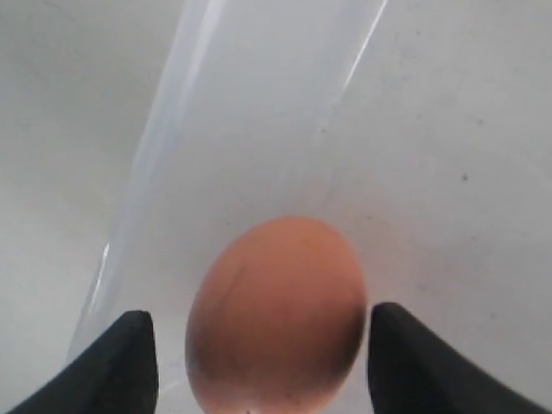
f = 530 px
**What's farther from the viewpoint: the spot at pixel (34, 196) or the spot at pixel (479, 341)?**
The spot at pixel (34, 196)

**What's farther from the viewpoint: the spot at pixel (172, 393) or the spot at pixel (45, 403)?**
The spot at pixel (172, 393)

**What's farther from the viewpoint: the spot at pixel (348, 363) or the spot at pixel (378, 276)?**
The spot at pixel (378, 276)

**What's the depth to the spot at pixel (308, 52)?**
Approx. 15.0 cm

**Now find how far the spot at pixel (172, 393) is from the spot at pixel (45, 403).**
Approx. 12.1 cm

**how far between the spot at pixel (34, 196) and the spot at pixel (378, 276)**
Approx. 15.9 cm

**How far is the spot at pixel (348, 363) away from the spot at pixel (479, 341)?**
Approx. 3.6 cm

